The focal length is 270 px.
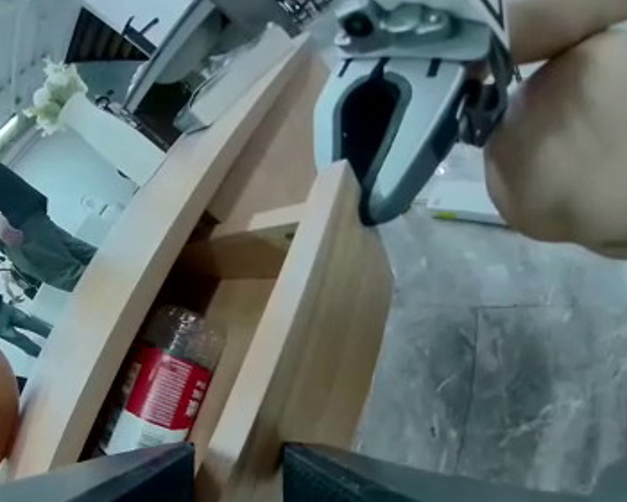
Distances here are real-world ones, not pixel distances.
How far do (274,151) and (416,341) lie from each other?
0.402 metres

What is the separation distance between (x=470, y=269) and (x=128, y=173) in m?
0.726

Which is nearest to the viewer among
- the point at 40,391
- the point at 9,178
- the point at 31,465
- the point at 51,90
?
the point at 31,465

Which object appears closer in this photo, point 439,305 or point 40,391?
point 40,391

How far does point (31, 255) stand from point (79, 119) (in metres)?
0.887

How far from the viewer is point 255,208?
27.5 cm

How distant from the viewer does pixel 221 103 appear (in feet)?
1.151

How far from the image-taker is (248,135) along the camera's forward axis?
9.53 inches

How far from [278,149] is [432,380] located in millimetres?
425

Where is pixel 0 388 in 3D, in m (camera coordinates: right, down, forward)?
(-0.361, 0.144, 0.151)

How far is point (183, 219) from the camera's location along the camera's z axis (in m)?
0.178

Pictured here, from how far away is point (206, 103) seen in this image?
342 millimetres

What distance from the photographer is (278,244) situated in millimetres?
174

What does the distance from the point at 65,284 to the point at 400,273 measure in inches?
53.53

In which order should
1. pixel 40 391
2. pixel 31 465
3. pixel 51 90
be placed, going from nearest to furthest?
pixel 31 465 < pixel 40 391 < pixel 51 90

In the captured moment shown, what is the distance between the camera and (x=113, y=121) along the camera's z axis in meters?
0.461

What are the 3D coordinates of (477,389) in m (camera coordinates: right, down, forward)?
(0.275, 0.202, 0.388)

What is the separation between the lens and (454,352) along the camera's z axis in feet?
1.461

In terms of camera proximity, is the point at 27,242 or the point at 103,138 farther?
the point at 27,242

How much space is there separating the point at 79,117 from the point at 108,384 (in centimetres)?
57.3

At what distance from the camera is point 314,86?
0.409 meters

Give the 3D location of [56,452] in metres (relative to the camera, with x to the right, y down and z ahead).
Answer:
(-0.144, 0.113, 0.080)

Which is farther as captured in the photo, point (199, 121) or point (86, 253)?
point (86, 253)
